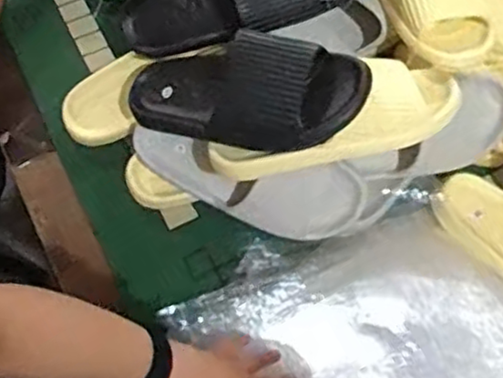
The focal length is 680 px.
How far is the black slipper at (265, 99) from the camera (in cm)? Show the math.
Edges: (142, 70), (359, 110)
True span across the view ≈ 23.7 cm
Span in the image = √((359 - 142)² + (110 - 70)²) = 221 px
Distance from the camera = focal length · true span / span in the image = 680 · 23.7 / 221 = 72.9 cm
